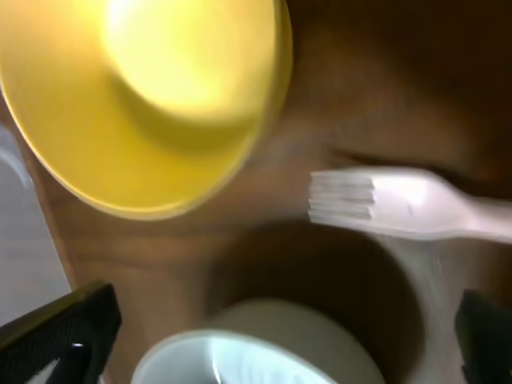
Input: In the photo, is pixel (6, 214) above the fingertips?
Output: Yes.
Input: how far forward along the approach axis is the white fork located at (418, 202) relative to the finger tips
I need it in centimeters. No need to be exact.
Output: Still 5 centimeters.
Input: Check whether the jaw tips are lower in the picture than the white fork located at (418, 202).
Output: Yes.
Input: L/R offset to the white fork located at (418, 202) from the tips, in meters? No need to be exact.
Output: Maybe 0.05 meters right.
